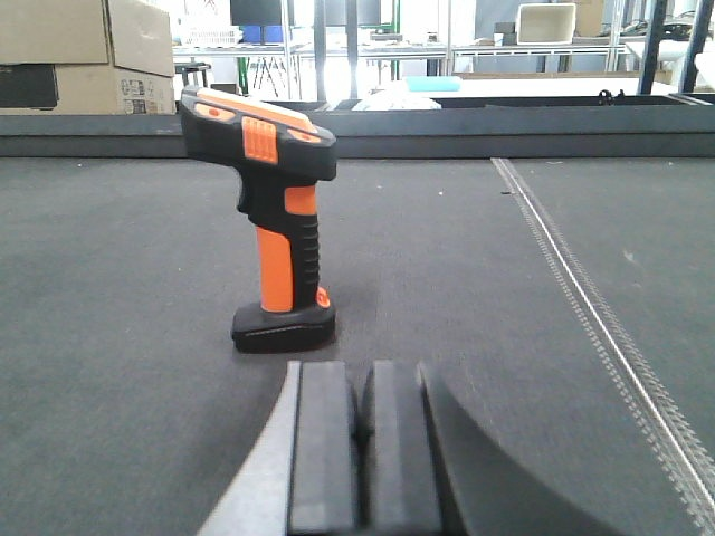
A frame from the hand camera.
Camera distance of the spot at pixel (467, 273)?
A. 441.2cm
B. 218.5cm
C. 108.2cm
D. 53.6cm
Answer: D
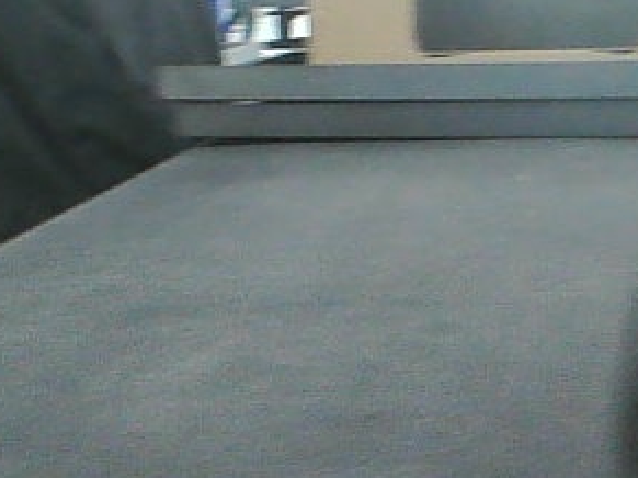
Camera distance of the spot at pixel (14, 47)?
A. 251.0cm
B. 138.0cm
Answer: B
